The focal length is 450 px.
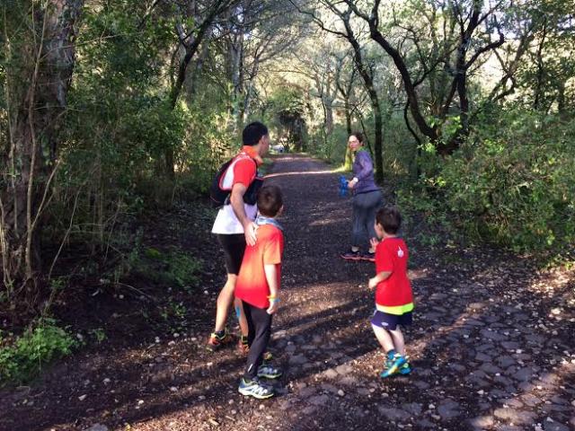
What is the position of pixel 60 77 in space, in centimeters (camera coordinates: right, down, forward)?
(-213, -130, 425)

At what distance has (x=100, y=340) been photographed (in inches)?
165

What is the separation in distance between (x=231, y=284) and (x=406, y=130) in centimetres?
1352

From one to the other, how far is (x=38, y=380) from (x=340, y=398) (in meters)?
2.42

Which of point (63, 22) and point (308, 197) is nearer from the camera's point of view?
point (63, 22)

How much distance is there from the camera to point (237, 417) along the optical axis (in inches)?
129

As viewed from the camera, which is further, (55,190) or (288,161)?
(288,161)

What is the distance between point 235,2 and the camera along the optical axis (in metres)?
9.58

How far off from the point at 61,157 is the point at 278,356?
286cm

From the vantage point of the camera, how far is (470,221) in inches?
287

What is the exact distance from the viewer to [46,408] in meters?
3.33

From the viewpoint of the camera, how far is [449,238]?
789 cm

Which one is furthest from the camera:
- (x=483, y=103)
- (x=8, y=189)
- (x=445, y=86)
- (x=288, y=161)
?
(x=288, y=161)

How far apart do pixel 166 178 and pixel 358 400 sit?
6.65 m

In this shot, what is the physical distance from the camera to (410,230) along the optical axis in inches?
347

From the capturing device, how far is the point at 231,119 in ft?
40.9

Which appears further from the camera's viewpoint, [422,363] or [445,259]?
[445,259]

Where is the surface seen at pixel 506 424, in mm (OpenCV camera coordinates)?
(1558, 1487, 3219)

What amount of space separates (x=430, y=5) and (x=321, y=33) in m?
12.7

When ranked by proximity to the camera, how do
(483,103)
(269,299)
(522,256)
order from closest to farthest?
(269,299) → (522,256) → (483,103)

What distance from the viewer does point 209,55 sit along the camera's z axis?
17.0 m

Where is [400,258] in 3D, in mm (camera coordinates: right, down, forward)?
(937, 355, 3756)

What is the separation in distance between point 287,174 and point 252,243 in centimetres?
1867
